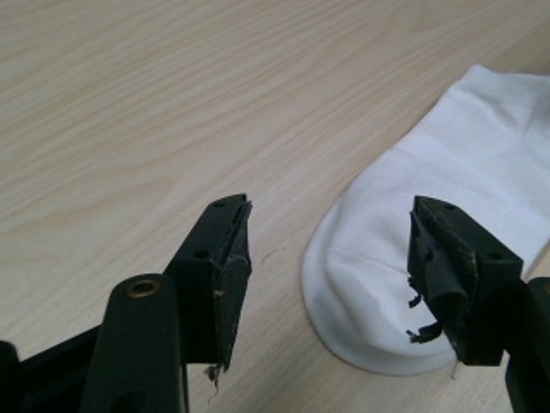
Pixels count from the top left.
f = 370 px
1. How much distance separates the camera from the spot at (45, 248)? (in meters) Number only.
0.156
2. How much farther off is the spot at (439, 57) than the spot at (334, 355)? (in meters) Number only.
0.106
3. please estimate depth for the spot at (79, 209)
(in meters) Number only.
0.168
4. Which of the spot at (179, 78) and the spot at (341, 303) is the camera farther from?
spot at (179, 78)
